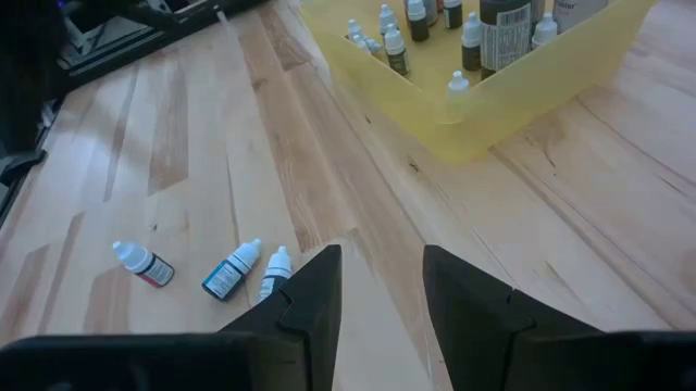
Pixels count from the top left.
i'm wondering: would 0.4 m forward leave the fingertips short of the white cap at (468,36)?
Nope.
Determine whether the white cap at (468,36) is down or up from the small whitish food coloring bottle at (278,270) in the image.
Up.
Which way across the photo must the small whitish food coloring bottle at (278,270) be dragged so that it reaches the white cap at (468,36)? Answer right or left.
Right.
